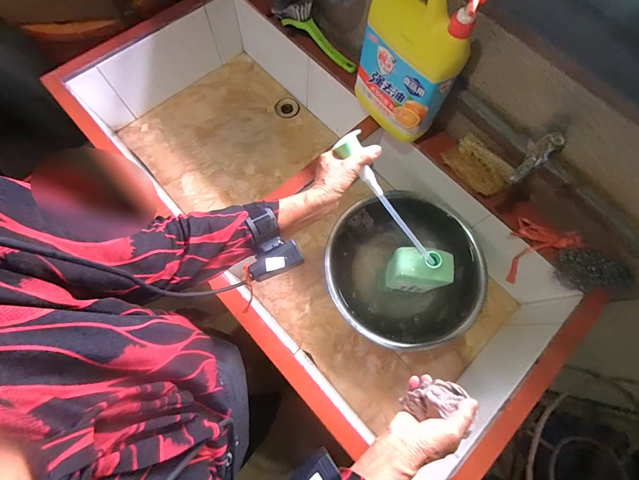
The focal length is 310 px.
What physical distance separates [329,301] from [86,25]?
117.6 cm

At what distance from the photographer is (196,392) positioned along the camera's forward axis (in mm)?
288

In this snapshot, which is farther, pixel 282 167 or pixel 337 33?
pixel 282 167

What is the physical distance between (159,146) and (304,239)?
19.74 inches

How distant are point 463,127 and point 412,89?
163 millimetres

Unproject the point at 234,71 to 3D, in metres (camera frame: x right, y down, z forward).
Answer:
(-0.258, -0.512, 0.939)

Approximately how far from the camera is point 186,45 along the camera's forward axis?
897mm

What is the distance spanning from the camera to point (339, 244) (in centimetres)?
68.1

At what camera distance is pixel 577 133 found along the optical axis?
1.720 ft

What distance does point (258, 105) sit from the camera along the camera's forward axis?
0.905 metres

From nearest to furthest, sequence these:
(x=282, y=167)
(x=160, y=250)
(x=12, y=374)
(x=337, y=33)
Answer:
1. (x=12, y=374)
2. (x=160, y=250)
3. (x=337, y=33)
4. (x=282, y=167)

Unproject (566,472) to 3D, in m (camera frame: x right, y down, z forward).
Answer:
(0.721, 0.679, 0.902)

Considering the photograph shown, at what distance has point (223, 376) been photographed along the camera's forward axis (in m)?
0.375

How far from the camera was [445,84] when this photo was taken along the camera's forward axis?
505 millimetres

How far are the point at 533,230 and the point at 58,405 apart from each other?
70.4 cm

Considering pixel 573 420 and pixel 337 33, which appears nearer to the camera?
pixel 337 33

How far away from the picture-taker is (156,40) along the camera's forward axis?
868mm

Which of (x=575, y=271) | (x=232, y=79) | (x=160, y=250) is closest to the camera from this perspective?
(x=160, y=250)

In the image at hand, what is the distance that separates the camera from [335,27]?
0.704 m

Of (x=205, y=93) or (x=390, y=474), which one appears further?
(x=205, y=93)

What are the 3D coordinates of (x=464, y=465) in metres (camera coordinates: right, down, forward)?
(0.227, 0.352, 0.483)

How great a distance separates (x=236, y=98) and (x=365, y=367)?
814 mm

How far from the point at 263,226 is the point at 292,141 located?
1.768 feet
